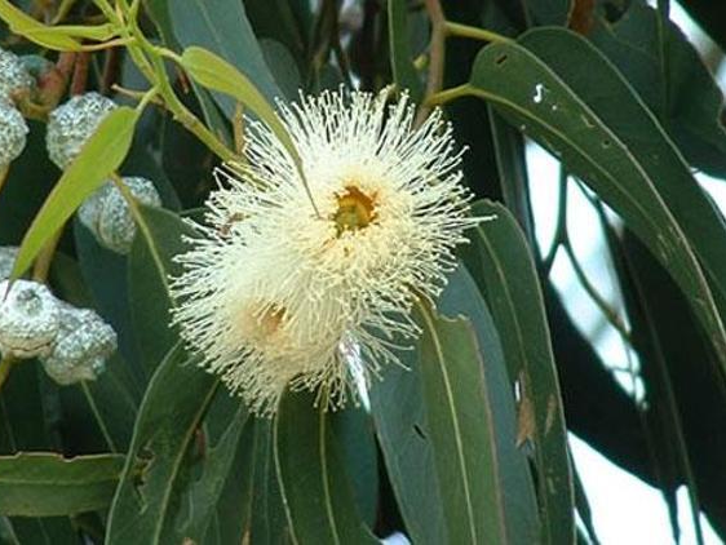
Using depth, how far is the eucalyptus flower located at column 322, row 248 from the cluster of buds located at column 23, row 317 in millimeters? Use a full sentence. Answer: The direct distance between the eucalyptus flower located at column 322, row 248 and the cluster of buds located at column 23, row 317 works out to 58 millimetres.
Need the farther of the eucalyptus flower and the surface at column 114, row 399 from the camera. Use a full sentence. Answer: Of the eucalyptus flower and the surface at column 114, row 399, the one with the larger depth is the surface at column 114, row 399.
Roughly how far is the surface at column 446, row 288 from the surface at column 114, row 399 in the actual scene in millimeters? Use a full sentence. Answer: The surface at column 446, row 288 and the surface at column 114, row 399 are 96 millimetres apart.
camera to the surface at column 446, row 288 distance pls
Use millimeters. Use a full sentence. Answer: The surface at column 446, row 288 has a depth from the camera of 675 millimetres.
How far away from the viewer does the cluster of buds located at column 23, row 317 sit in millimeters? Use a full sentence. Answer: The distance between the lens and the cluster of buds located at column 23, row 317 is 638 millimetres.
